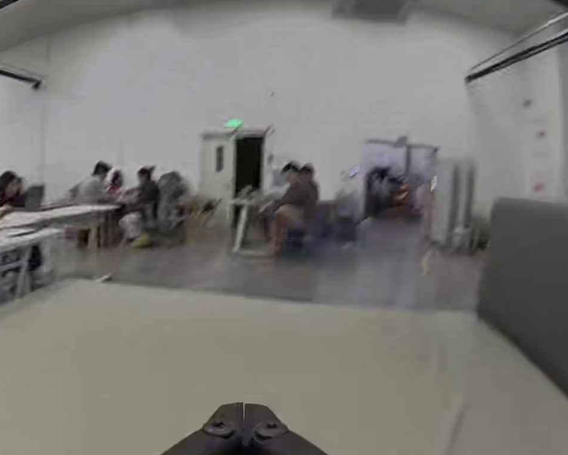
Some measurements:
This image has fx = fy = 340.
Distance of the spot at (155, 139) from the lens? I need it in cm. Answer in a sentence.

The z-distance from the camera to the spot at (155, 139) is 704.8 cm.

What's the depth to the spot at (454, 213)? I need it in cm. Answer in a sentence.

In camera coordinates, the spot at (454, 213) has a depth of 621.9 cm.

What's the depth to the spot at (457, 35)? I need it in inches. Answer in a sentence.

The spot at (457, 35) has a depth from the camera of 258.8 in.

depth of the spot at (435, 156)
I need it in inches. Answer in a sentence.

Measured from the camera, the spot at (435, 156) is 279.9 in away.

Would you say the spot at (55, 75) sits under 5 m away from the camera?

no

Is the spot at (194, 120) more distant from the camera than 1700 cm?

no

